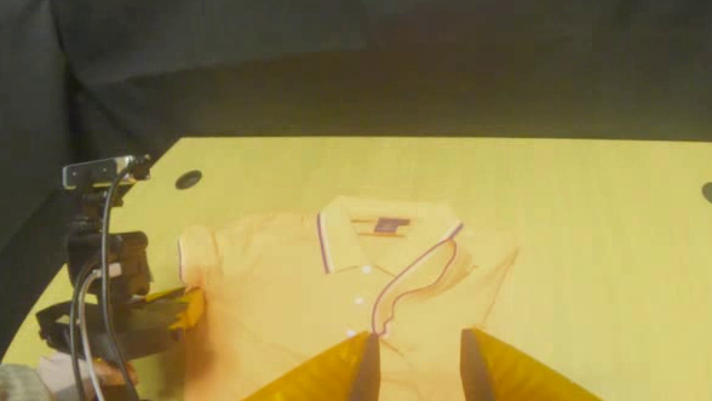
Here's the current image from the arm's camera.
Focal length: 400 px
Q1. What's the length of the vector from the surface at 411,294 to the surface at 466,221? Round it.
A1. 14 centimeters

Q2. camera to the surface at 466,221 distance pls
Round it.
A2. 46 centimeters

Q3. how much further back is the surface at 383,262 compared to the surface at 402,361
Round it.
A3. 11 centimeters

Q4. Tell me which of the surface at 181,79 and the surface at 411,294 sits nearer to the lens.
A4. The surface at 411,294

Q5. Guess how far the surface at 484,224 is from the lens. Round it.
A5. 45 centimeters

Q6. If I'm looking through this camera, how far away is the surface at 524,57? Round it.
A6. 48 centimeters

